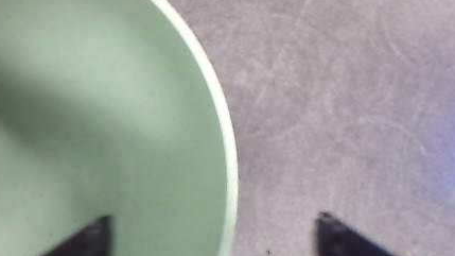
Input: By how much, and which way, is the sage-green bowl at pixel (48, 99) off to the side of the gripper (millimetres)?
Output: 79 mm left, approximately.
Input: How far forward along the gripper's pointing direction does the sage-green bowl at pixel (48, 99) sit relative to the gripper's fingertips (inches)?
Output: 4.1 in forward.
